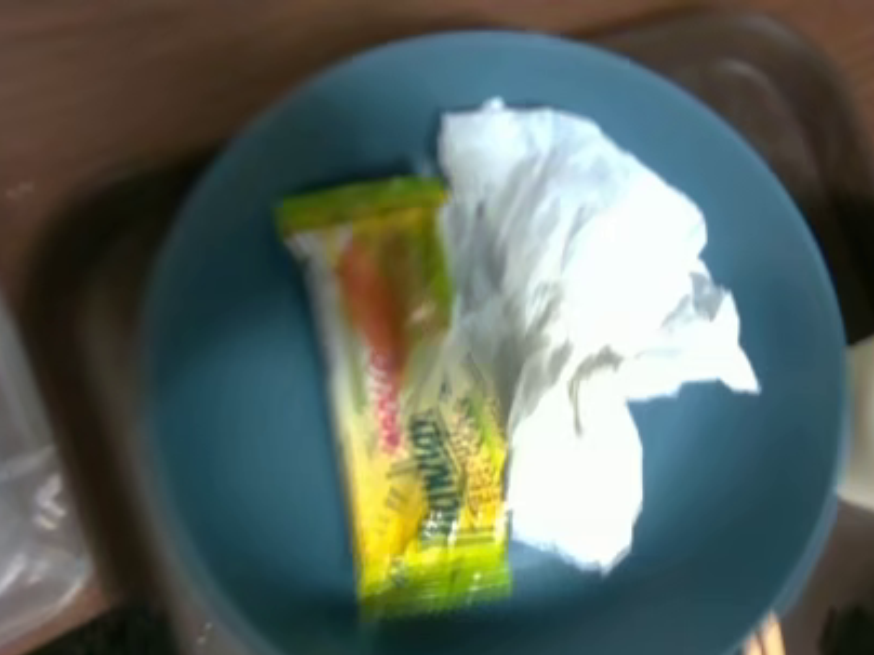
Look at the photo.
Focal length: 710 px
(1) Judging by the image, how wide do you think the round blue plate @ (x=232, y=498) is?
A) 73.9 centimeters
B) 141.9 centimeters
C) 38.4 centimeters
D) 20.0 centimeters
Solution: D)
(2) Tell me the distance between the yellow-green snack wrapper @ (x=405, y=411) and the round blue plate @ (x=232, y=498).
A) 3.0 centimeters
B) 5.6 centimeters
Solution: B)
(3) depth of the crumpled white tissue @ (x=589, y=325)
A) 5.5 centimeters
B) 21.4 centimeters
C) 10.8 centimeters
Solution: B)
